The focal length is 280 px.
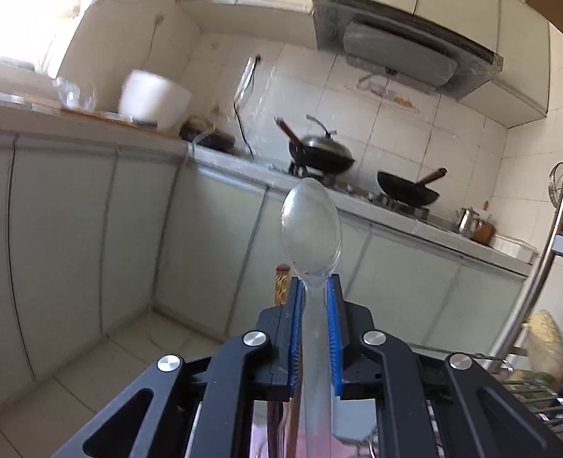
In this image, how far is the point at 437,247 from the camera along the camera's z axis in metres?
0.906

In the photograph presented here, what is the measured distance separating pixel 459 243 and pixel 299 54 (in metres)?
1.311

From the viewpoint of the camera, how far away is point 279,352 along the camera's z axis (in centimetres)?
8.1

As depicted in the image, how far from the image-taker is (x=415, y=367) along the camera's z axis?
6.5 centimetres

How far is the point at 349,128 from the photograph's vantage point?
141.8 centimetres

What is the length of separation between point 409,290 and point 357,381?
1005mm

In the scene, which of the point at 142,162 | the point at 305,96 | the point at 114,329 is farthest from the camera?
the point at 305,96

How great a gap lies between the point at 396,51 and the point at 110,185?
1.338 m

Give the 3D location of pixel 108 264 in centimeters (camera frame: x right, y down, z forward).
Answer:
(-57.2, 12.3, 79.1)

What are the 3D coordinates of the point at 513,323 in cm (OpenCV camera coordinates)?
(55.2, 24.5, 48.0)

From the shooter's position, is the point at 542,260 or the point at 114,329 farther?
the point at 114,329

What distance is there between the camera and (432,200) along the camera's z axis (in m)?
1.108

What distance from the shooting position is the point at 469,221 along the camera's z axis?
113.3 centimetres

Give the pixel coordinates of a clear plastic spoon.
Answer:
(312, 226)

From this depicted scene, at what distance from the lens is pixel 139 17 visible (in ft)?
3.071

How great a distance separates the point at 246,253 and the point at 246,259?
0.023 m

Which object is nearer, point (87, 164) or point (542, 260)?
point (542, 260)

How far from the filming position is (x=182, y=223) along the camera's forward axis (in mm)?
1065
